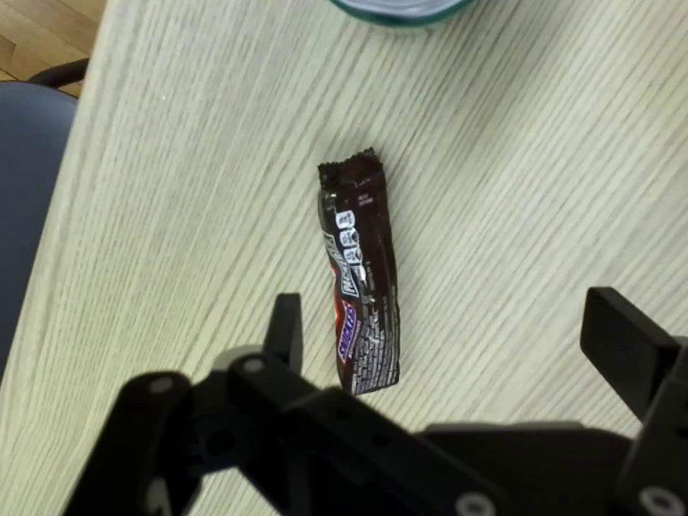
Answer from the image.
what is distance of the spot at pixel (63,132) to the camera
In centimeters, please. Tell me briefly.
Seen from the camera, the spot at pixel (63,132) lies at a depth of 55.5 centimeters.
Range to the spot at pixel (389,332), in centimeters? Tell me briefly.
Along the camera's viewing axis, the spot at pixel (389,332) is 25.8 centimeters out.
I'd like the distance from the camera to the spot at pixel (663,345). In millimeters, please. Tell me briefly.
The camera sees the spot at pixel (663,345) at a depth of 126 millimeters.
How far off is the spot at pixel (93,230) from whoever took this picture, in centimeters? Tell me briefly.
The spot at pixel (93,230) appears at a camera distance of 28.7 centimeters.
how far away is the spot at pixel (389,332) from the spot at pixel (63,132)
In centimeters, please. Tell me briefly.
From the spot at pixel (63,132) to the spot at pixel (389,332) it is 46.6 centimeters.
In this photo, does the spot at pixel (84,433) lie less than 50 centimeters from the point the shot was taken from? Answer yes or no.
Yes
